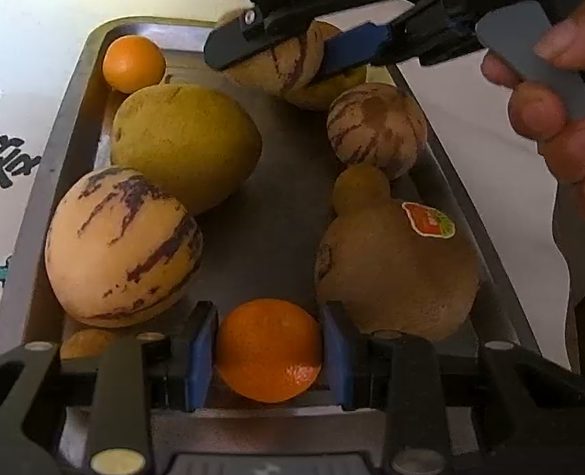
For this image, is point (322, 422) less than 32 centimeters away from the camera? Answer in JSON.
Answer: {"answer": true}
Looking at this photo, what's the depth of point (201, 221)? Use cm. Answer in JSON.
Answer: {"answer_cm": 21.8}
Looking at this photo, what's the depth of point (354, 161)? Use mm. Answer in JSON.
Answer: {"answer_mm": 243}
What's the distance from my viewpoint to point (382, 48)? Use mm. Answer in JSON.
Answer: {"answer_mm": 195}
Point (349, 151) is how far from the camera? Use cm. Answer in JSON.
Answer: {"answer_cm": 24.2}
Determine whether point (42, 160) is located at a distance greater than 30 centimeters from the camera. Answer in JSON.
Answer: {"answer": false}
